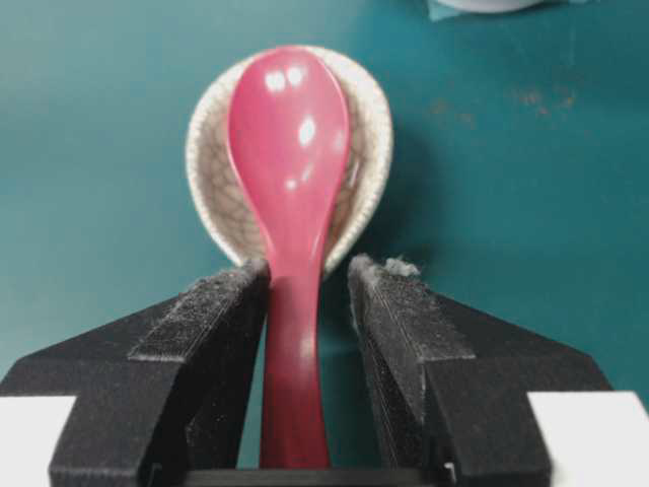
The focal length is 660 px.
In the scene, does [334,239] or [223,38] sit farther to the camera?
[223,38]

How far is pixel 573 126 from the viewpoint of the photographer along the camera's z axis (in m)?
0.221

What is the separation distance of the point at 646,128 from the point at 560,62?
0.132 feet

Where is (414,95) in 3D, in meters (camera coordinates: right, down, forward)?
(0.034, -0.056, 0.237)

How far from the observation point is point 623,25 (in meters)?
0.244

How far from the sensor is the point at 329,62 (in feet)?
0.687

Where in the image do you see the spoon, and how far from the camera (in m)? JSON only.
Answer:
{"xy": [289, 142], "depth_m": 0.199}

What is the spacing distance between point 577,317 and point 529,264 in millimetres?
21

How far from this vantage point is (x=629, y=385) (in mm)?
173

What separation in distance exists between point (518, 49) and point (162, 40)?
0.463 feet

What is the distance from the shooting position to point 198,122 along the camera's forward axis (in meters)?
0.202

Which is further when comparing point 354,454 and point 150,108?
point 150,108

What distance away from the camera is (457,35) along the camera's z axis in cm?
25.1

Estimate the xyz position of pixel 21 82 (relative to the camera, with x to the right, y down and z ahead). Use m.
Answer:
(-0.121, -0.069, 0.266)

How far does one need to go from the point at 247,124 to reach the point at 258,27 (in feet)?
0.277

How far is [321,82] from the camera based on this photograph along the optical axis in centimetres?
20.0

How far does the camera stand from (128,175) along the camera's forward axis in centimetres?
23.3
